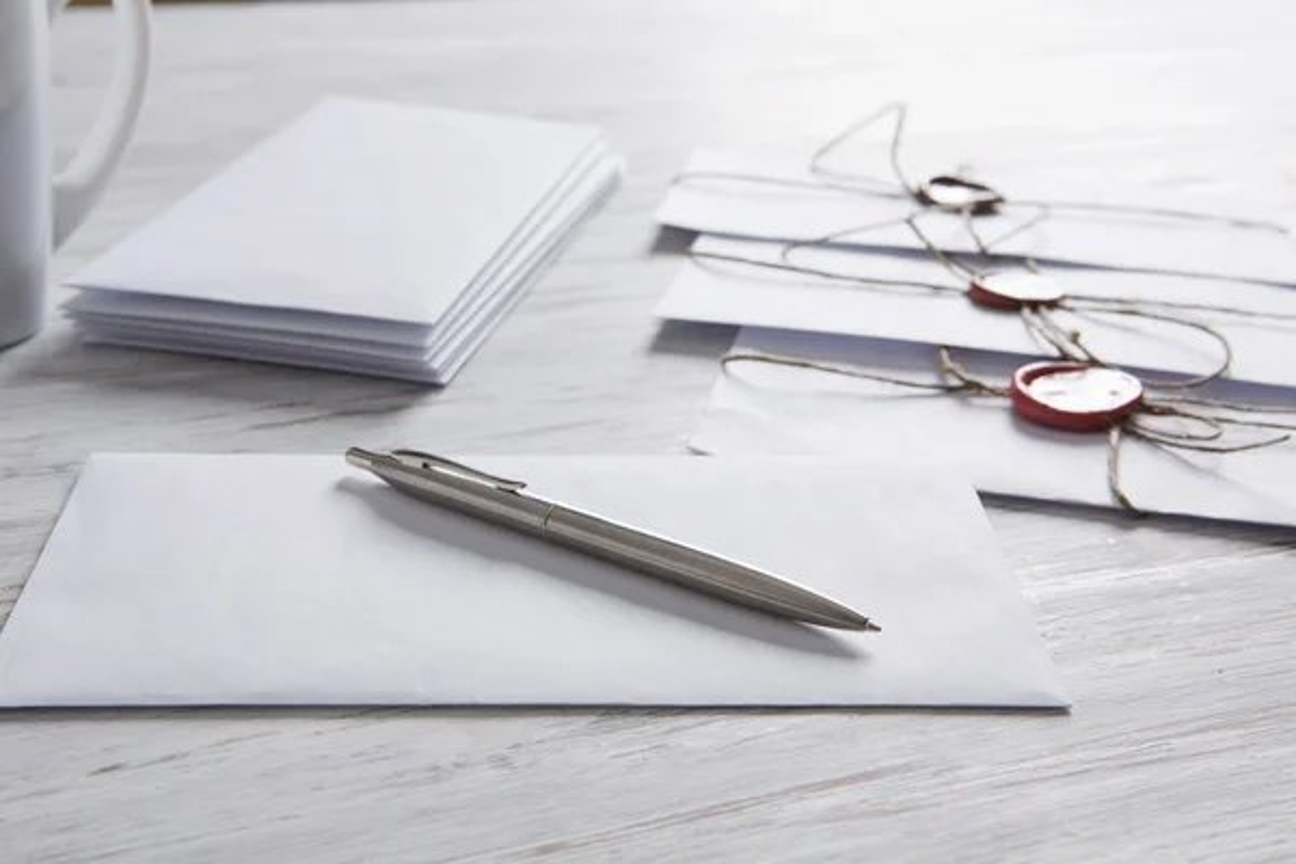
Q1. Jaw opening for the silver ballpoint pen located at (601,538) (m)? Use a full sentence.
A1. The physical width of the silver ballpoint pen located at (601,538) comes out to 0.009 metres.

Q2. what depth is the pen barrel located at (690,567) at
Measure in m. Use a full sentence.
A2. The estimated depth of the pen barrel located at (690,567) from the camera is 0.536 metres.

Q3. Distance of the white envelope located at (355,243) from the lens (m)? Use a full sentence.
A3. From the viewpoint of this photo, the white envelope located at (355,243) is 0.683 metres away.

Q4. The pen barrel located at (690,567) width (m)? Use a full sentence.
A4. The width of the pen barrel located at (690,567) is 0.008 metres.

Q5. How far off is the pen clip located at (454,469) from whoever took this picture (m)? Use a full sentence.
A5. The camera is separated from the pen clip located at (454,469) by 0.572 metres.

